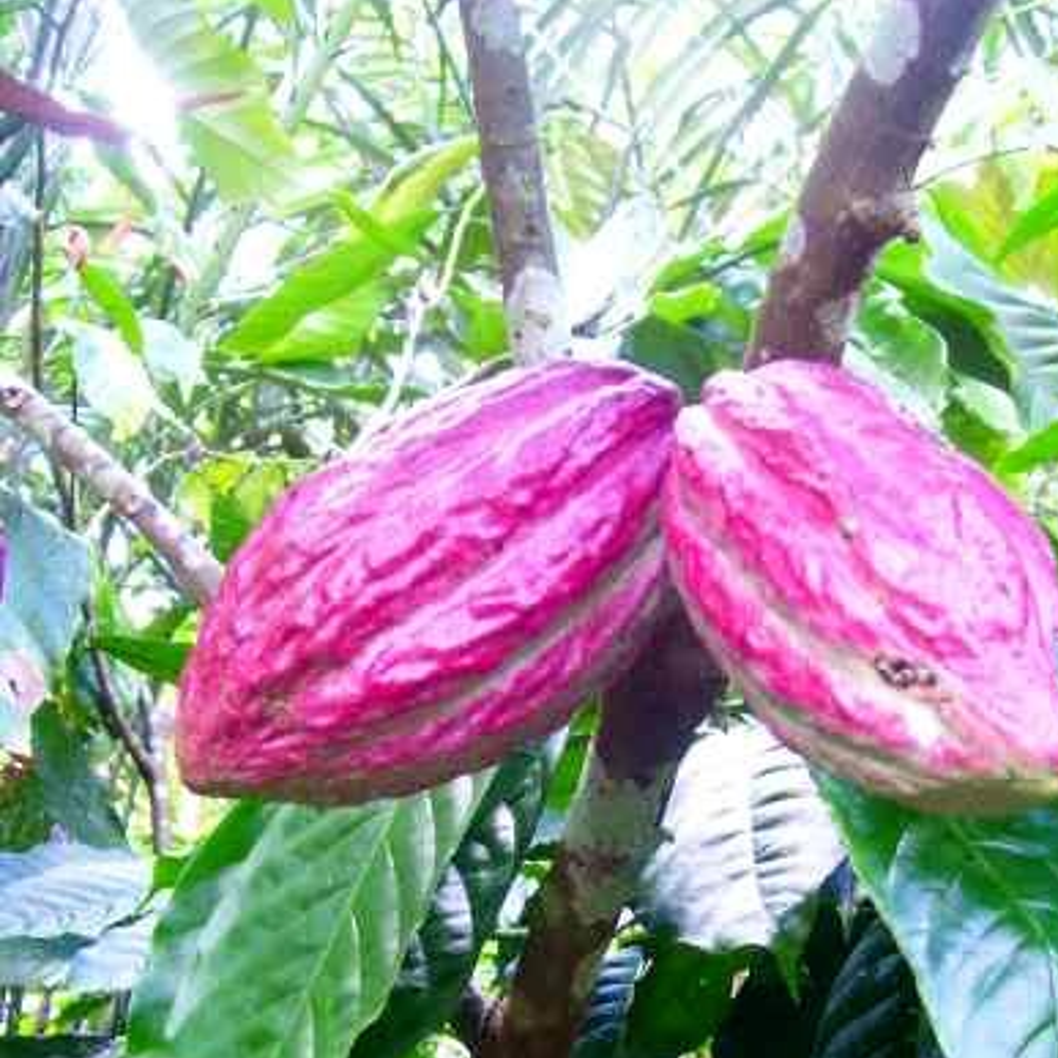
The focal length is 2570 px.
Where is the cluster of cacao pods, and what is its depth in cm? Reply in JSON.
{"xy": [580, 567], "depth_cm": 73.2}
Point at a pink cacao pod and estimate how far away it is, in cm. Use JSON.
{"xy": [436, 591], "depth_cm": 72.6}
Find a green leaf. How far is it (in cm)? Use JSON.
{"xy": [266, 999], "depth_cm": 84.7}
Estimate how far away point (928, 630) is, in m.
0.676
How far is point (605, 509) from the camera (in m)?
0.738
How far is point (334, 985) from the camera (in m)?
0.843
